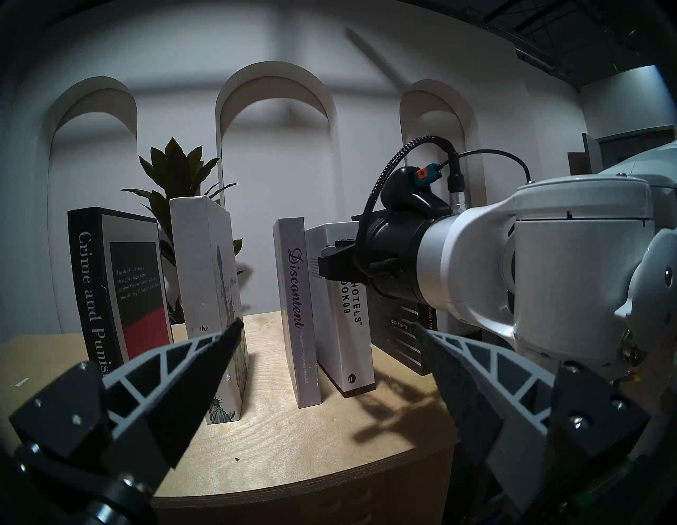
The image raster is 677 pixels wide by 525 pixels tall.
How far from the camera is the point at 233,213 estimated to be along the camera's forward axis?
1.736m

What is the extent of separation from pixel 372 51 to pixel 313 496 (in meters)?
2.392

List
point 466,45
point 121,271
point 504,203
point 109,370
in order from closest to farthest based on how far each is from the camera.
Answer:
point 504,203
point 109,370
point 121,271
point 466,45

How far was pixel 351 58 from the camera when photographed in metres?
1.707

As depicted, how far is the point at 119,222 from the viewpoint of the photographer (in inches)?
11.15

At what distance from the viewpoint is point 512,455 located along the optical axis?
5.5 centimetres

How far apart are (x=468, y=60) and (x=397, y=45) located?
757mm

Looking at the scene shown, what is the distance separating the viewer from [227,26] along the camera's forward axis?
57.40 inches

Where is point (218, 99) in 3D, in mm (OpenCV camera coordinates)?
(-723, -1025, 1509)

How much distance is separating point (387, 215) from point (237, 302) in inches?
11.66

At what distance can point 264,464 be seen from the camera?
0.742 feet

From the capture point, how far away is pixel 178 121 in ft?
4.686

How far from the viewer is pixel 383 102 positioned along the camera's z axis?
178.9 centimetres

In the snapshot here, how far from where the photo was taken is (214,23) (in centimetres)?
143.1

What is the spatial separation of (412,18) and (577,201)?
9.001ft

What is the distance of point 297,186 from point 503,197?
178.7 centimetres

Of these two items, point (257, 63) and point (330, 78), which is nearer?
point (257, 63)

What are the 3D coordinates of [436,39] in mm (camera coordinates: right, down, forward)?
(906, -1910, 1899)

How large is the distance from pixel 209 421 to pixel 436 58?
8.826 ft

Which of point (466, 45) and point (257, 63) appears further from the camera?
point (466, 45)

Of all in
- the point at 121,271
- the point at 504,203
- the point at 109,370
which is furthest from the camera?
the point at 121,271

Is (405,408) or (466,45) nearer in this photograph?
(405,408)

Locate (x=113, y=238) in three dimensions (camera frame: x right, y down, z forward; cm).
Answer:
(-25.6, -2.6, 27.0)
